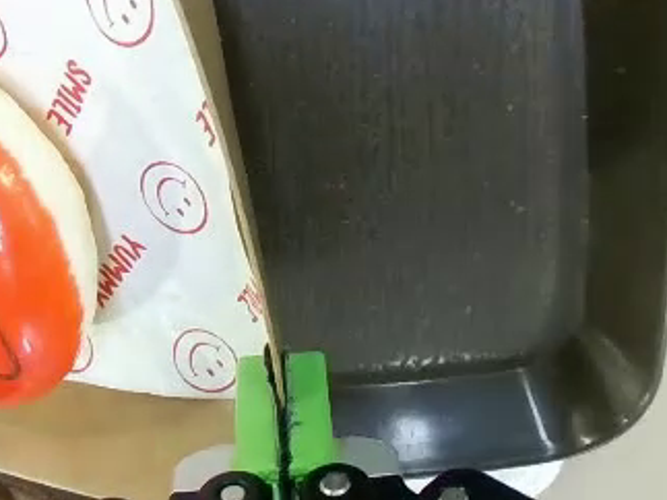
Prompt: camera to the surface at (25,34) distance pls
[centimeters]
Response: 13.8

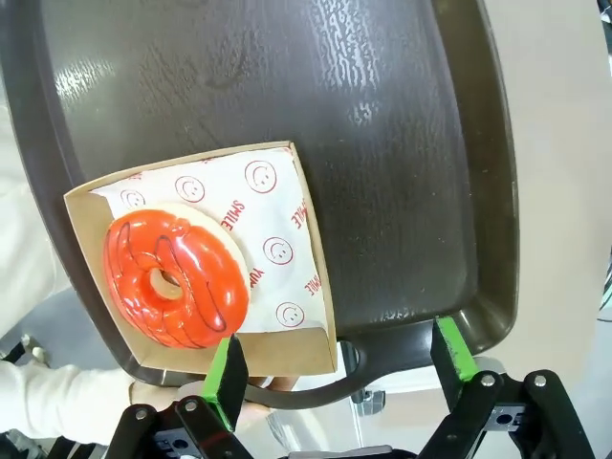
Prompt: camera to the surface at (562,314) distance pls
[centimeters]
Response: 41.3

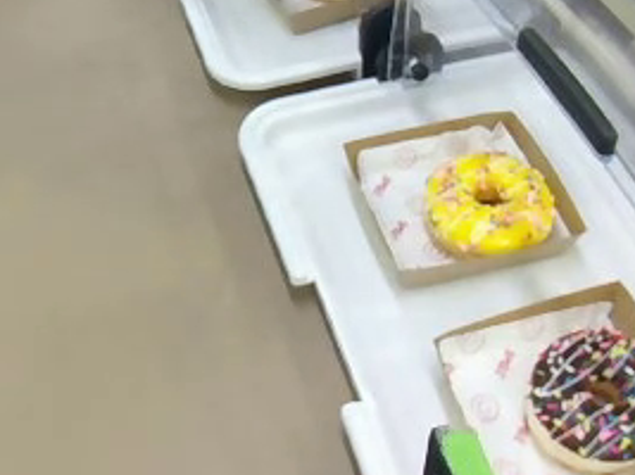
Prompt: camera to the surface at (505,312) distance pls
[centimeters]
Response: 57.0

